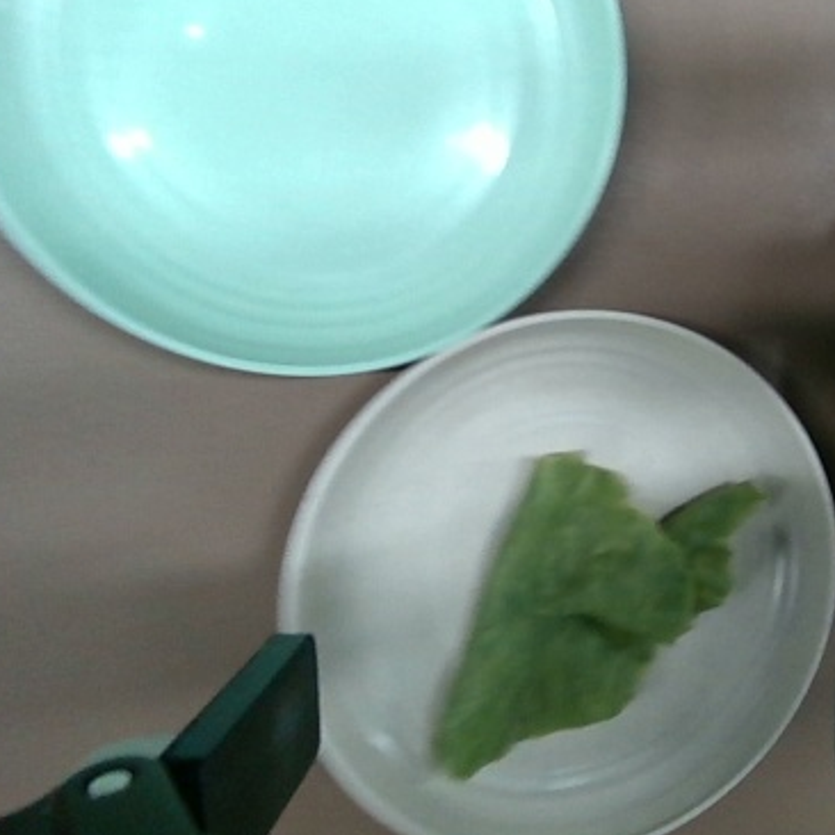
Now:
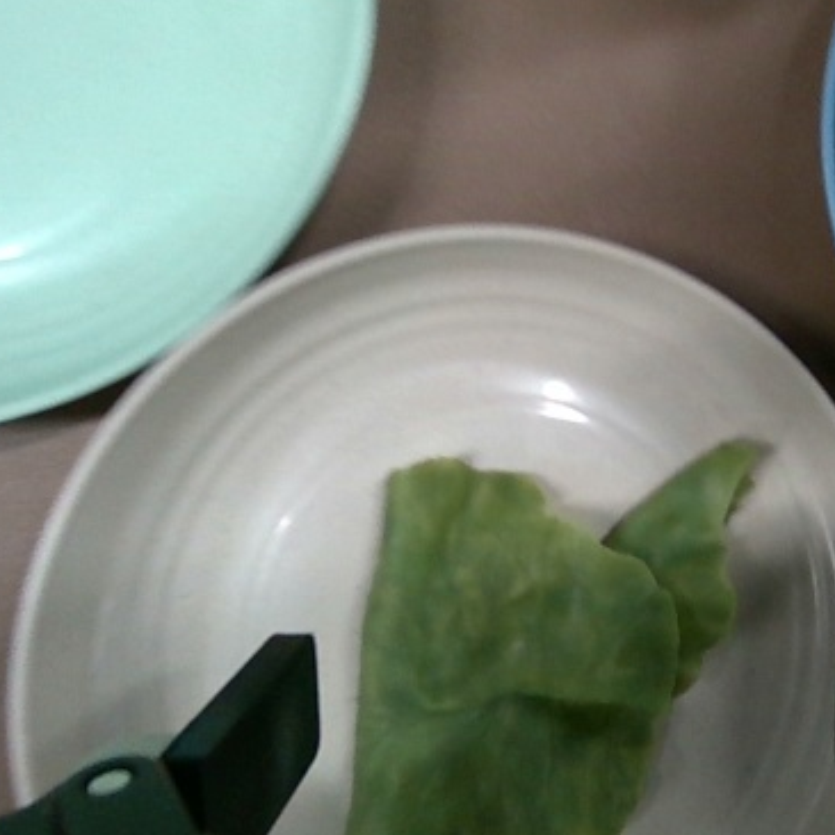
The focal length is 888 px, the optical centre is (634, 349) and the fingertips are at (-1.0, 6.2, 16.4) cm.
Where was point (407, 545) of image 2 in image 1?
[541, 506]
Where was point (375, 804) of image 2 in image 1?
[483, 663]
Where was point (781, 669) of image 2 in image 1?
[741, 632]
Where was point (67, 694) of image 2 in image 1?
[324, 551]
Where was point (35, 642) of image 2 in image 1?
[317, 518]
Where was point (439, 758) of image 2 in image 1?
[531, 643]
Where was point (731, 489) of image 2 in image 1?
[745, 513]
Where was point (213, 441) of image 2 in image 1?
[431, 411]
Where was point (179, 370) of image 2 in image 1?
[431, 369]
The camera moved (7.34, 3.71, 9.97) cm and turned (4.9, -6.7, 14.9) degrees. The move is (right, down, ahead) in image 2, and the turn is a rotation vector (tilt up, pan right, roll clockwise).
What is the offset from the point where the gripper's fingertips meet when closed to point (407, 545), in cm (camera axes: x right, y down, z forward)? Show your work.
Same point in image 1: (541, 506)
Lens distortion: small
Without the rotation = (541, 506) rotated by (-4.9, 6.7, -14.9) degrees = (697, 590)
Shift in x = 697 − 407 = 290 px
Pixels from centre = 697 − 634 = 63 px
Depth = (focal length × move right − pixels from centre × move ahead) ÷ shift = (888 × 7.34 − 63 × 9.97) ÷ 290 = (6517.92 − 628.11) ÷ 290 = 5889.81 ÷ 290 = 20.3 cm
Right of the camera = (x − centre x) × depth ÷ focal length = (407 − 634) × 20.3 ÷ 888 = -5.2 cm
Down from the camera = (y − centre y) × depth ÷ focal length = (545 − 349) × 20.3 ÷ 888 = 4.5 cm
From the fingertips = (right, down, depth) − fingertips = (-5.2, 4.5, 20.3) − (-1.0, 6.2, 16.4) = (-4.2, -1.7, 3.9) cm
Would closing now pinch that exact spot? no
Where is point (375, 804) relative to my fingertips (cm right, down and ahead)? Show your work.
Same point in image 1: (483, 663)
Lens distortion: small
Without the rotation = (483, 663) rotated by (-4.9, 6.7, -14.9) degrees = (681, 764)
Shift in x = 681 − 375 = 306 px
Pixels from centre = 681 − 634 = 47 px
Depth = (focal length × move right − pixels from centre × move ahead) ÷ shift = (888 × 7.34 − 47 × 9.97) ÷ 306 = (6517.92 − 468.59) ÷ 306 = 6049.33 ÷ 306 = 19.8 cm
Right of the camera ≈ -5.8 cm
Down from the camera ≈ 10.3 cm
From the fingertips = (right, down, depth) − fingertips = (-5.8, 10.3, 19.8) − (-1.0, 6.2, 16.4) = (-4.8, 4.1, 3.4) cm
Would closing now pinch that exact spot? no
